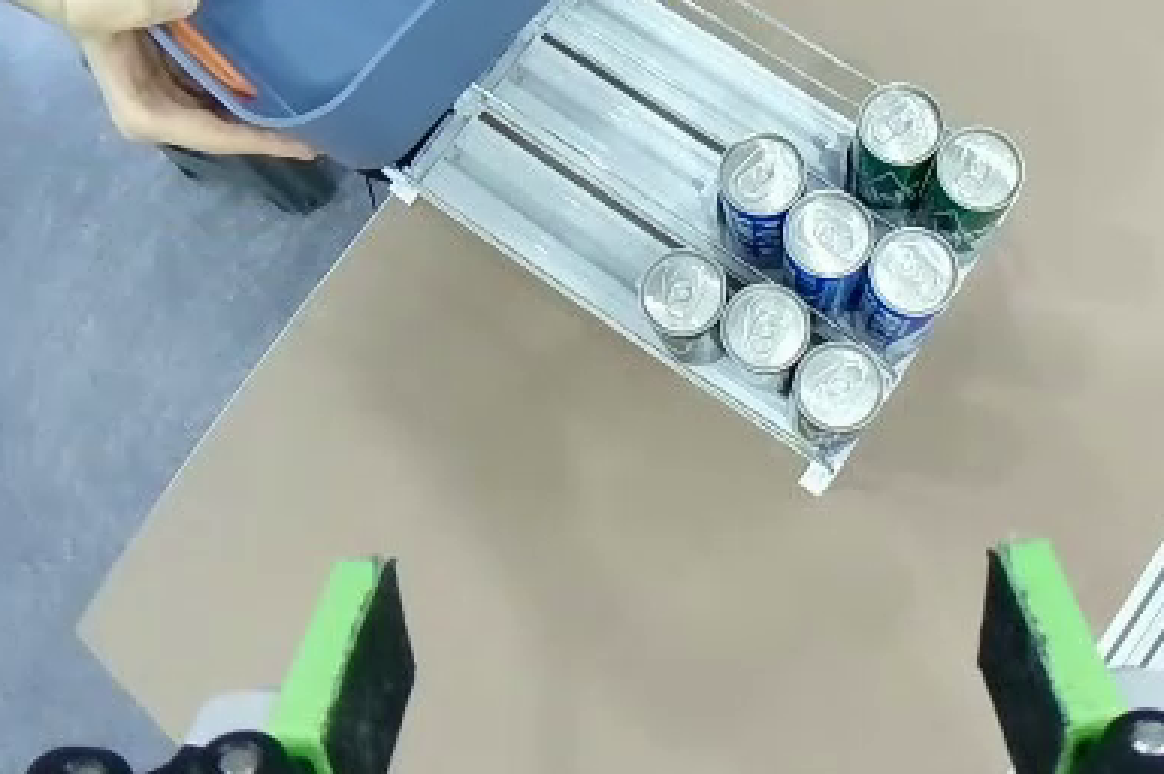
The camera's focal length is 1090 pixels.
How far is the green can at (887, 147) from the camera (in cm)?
62.5
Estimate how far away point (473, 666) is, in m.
0.695
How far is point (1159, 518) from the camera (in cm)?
68.8
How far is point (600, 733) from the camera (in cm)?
67.8
